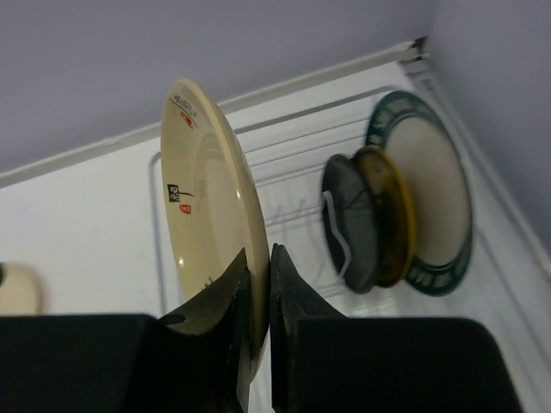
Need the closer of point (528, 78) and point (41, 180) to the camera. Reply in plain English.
Going with point (528, 78).
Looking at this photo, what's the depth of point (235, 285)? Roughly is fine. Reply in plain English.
That's 4 inches.
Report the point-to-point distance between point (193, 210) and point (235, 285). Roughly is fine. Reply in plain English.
5 inches or so.
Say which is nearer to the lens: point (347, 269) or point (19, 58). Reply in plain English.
Pretty sure it's point (347, 269).
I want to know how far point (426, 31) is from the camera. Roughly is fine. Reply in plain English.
I'd say 22 inches.
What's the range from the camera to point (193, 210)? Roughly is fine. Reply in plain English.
Close to 9 inches.
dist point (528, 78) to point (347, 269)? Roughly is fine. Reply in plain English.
That's roughly 12 inches.
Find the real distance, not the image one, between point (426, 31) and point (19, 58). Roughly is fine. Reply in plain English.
It's about 23 inches.
